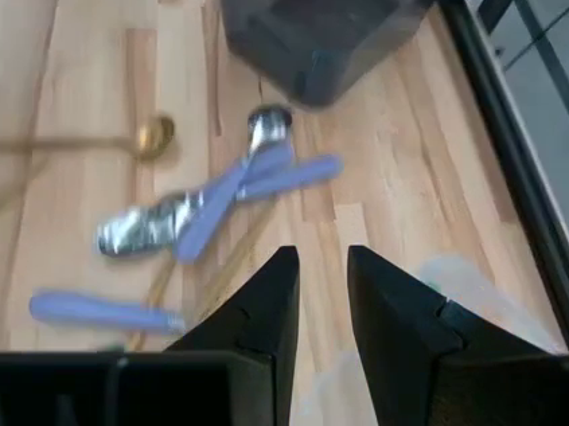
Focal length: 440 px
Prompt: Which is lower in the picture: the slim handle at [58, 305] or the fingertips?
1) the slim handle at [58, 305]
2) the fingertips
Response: 1

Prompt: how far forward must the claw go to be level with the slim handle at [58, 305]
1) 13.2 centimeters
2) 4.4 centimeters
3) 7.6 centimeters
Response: 1

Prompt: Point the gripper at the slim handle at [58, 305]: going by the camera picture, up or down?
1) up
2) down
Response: 2

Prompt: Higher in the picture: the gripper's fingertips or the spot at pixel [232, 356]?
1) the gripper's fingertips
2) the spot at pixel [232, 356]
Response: 1

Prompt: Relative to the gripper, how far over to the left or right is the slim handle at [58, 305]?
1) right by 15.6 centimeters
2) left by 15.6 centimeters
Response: 2

